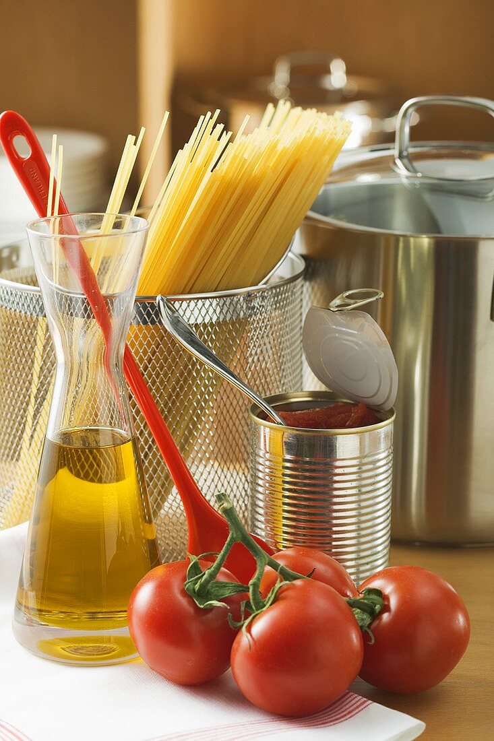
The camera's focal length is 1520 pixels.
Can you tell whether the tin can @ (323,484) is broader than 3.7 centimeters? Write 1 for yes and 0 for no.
1
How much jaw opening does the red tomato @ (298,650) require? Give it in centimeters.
6.0 centimeters
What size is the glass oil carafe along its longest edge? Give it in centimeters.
21.7 centimeters
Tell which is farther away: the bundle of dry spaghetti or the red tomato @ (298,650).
The bundle of dry spaghetti
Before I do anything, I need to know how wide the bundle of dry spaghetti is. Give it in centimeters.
7.8 centimeters
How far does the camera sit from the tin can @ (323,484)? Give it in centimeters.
76.9 centimeters
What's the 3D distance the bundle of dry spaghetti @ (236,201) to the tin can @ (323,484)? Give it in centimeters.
16.4 centimeters
